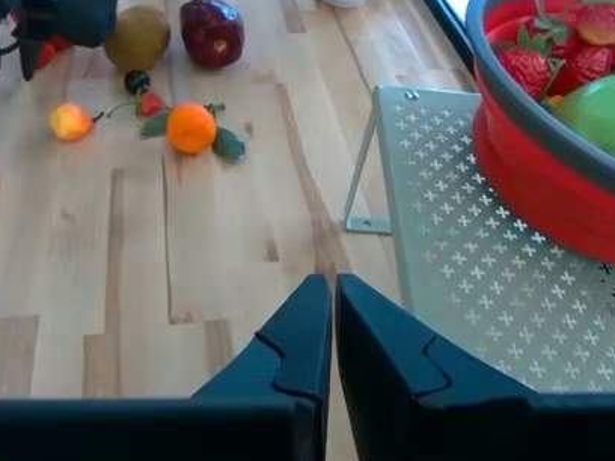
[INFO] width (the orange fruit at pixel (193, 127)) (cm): 4
